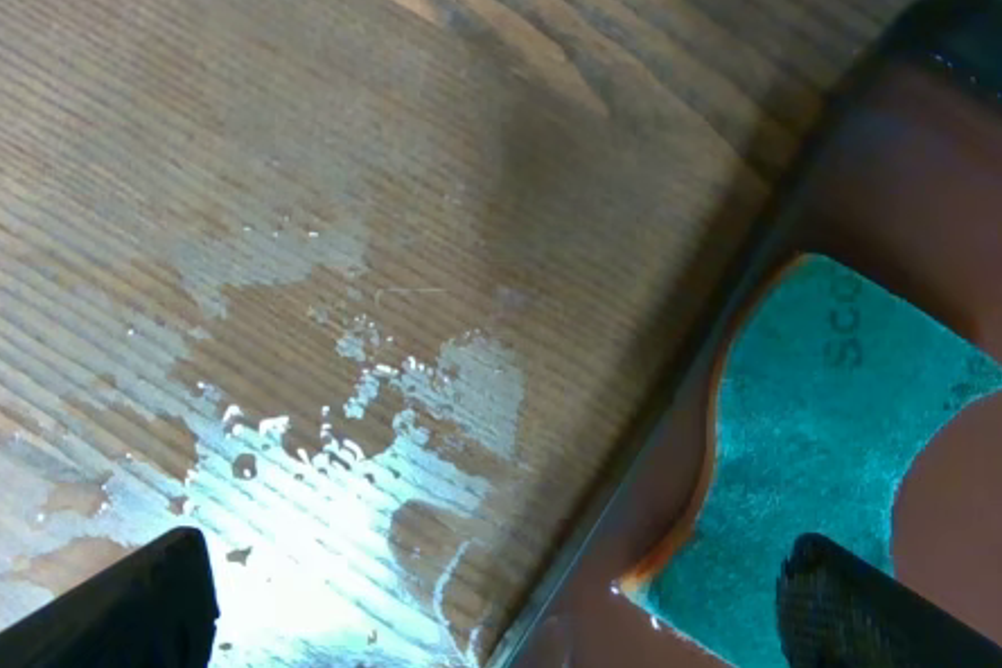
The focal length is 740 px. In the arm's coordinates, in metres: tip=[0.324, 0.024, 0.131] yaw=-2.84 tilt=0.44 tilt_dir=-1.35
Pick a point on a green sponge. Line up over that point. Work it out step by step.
Green sponge: at (845, 378)
Going straight down, the gripper lands at: (479, 409)
Offset right in the image ≈ 0.103 m
Offset up in the image ≈ 0.014 m
Image right, in the arm's axes = (cos(yaw), sin(yaw)) = (cos(-2.84), sin(-2.84)) = (-0.955, -0.297)
Image up, in the arm's axes = (-sin(yaw), cos(yaw)) = (0.297, -0.955)
Move = offset right · image right + offset up · image up = 0.103 · (-0.955, -0.297) + 0.014 · (0.297, -0.955) = (-0.094, -0.044) m
Goal = tip + move = (0.324, 0.024) + (-0.094, -0.044) = (0.230, -0.020) m
Distance to move = √((-0.094)² + (-0.044)²) = 0.104 m
Lined up before moving (within 0.02 m)? 0.104 ≥ 0.02, so no
